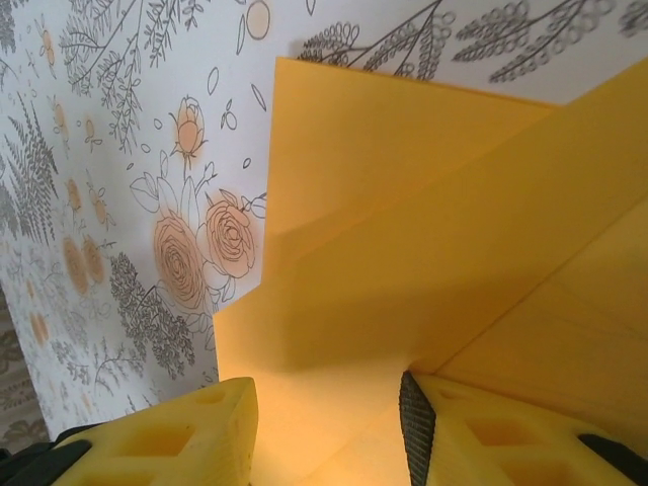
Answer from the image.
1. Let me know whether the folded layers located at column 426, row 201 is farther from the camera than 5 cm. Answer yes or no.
yes
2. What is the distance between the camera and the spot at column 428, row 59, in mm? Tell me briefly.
The distance from the camera to the spot at column 428, row 59 is 74 mm.
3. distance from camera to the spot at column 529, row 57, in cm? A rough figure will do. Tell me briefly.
In this image, the depth of the spot at column 529, row 57 is roughly 6 cm.
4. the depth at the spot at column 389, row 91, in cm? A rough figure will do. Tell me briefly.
The spot at column 389, row 91 sits 8 cm from the camera.
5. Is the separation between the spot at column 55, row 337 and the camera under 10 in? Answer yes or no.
no
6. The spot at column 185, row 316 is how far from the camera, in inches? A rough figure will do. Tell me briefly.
From the lens, the spot at column 185, row 316 is about 7 in away.
